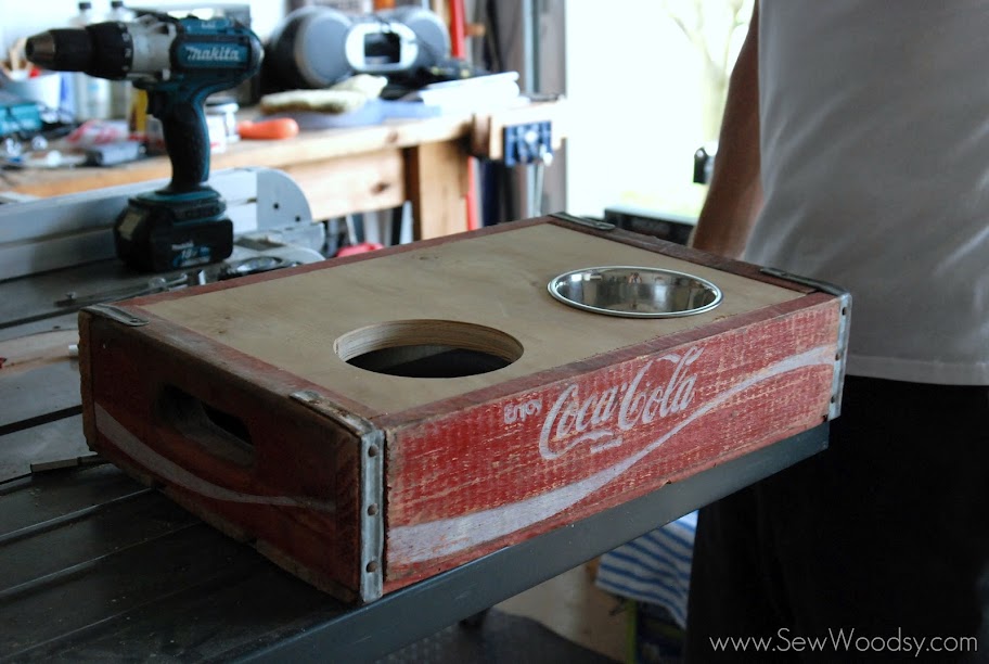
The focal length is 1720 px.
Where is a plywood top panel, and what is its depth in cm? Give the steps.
Pixel: (444, 294)
Edges: (151, 310), (796, 294)
Apparent span = sqrt((796 - 151)**2 + (310 - 294)**2) = 645 px
Real span ~ 47.0 cm
Depth = focal length * real span / apparent span = 1720 * 47.0 / 645 = 125.3 cm
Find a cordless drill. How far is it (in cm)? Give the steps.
Pixel: (180, 116)
Edges: (145, 14), (191, 264)
Apparent span = sqrt((191 - 145)**2 + (264 - 14)**2) = 254 px
Real span ~ 25.5 cm
Depth = focal length * real span / apparent span = 1720 * 25.5 / 254 = 172.7 cm
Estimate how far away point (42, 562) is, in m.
1.131
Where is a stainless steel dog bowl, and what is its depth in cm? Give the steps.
Pixel: (634, 291)
Edges: (548, 286), (719, 297)
Apparent span = sqrt((719 - 548)**2 + (297 - 286)**2) = 171 px
Real span ~ 13.5 cm
Depth = focal length * real span / apparent span = 1720 * 13.5 / 171 = 135.8 cm
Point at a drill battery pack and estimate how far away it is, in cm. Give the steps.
Pixel: (174, 231)
Edges: (114, 237), (232, 225)
Apparent span = sqrt((232 - 114)**2 + (237 - 225)**2) = 119 px
Real span ~ 11.9 cm
Depth = focal length * real span / apparent span = 1720 * 11.9 / 119 = 172.0 cm
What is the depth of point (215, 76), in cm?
177.6
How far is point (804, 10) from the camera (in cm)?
146.3
